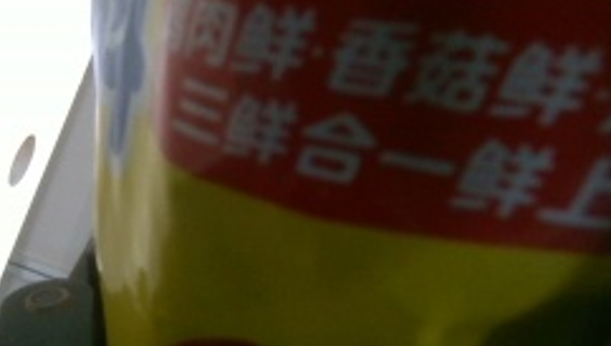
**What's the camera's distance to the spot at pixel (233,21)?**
0.051 m

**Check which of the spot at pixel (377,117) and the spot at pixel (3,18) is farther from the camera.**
the spot at pixel (3,18)

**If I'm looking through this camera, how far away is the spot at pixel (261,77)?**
0.052 m

